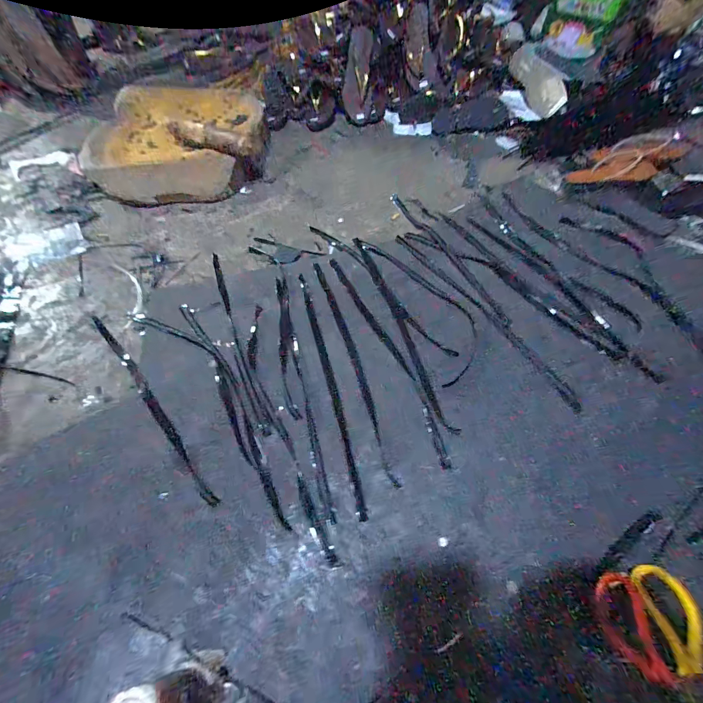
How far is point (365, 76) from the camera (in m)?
1.048
